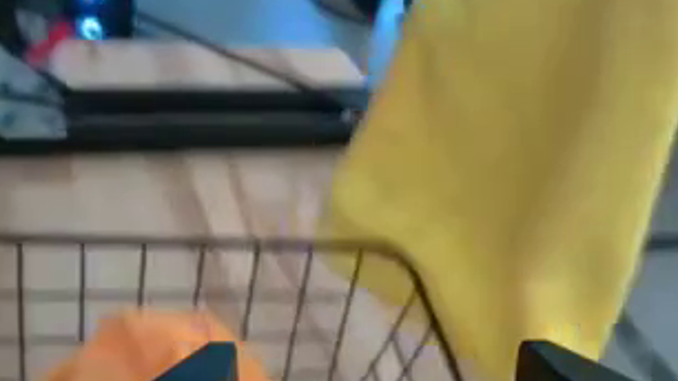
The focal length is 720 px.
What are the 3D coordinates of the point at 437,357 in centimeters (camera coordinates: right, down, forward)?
(6.7, 11.4, 48.4)

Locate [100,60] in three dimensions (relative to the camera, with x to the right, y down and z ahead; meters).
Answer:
(-0.220, -0.118, 0.677)

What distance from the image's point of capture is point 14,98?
0.55 meters

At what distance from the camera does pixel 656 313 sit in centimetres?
191.5

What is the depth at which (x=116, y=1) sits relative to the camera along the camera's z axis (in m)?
2.01

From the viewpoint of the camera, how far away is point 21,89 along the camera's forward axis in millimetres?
560

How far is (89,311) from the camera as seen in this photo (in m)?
0.46

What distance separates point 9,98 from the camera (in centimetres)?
55.1

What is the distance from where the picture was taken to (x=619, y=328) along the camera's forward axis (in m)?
1.83

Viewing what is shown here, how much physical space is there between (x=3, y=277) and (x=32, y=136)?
133mm

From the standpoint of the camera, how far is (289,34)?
106.02 inches

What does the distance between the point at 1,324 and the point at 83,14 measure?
1.73 m

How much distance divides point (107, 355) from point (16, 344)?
0.14 metres

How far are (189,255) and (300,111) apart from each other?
0.696 ft

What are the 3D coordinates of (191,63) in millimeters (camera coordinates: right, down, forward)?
(-143, -122, 712)

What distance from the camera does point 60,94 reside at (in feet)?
1.94
